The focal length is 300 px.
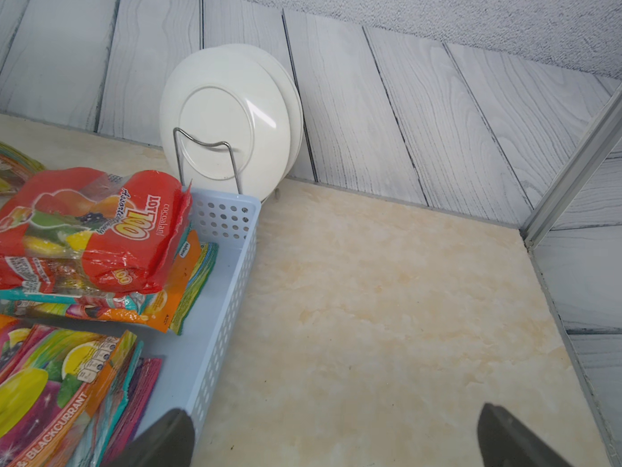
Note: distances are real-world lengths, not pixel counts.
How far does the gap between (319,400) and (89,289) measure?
24.7cm

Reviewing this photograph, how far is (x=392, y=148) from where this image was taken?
1.694 ft

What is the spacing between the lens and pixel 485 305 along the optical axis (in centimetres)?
41.0

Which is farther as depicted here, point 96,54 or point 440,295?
point 96,54

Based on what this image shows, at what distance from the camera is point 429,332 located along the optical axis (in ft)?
1.219

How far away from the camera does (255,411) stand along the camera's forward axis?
11.74 inches

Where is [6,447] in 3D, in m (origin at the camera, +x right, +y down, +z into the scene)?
(-0.203, 0.133, 0.215)

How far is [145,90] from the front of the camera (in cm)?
58.2

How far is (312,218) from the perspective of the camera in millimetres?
499

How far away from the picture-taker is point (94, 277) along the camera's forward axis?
0.286 metres

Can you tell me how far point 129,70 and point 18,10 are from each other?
189 millimetres

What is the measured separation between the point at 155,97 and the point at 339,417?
58.7cm

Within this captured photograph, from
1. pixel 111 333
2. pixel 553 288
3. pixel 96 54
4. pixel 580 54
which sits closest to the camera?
pixel 111 333

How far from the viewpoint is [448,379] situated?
0.333 metres

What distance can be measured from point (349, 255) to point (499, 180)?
29.4cm

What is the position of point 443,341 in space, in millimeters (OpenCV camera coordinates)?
(170, 129, 365)

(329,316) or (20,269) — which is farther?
(329,316)
